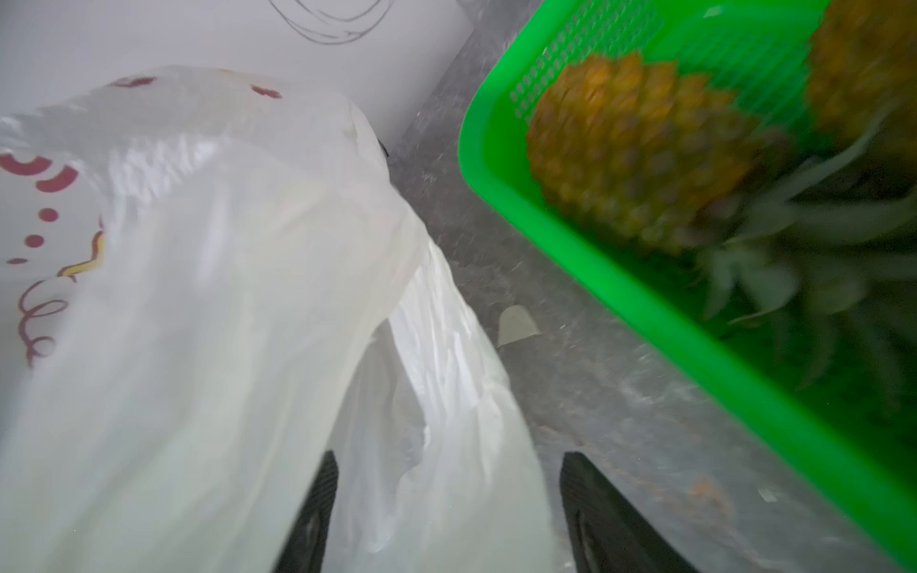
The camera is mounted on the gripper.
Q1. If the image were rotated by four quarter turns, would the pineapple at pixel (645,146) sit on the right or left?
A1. Right.

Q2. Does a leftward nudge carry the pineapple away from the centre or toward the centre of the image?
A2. Toward the centre.

